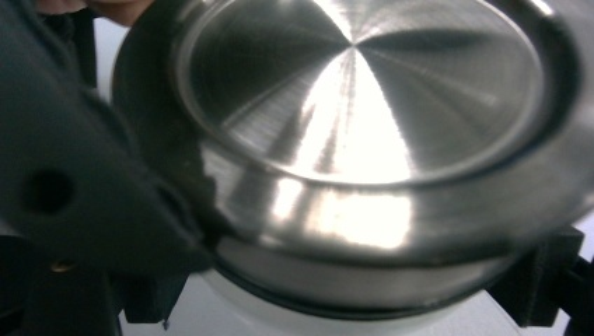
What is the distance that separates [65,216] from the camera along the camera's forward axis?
0.043 meters

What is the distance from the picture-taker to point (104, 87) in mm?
290

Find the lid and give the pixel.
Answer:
(364,90)
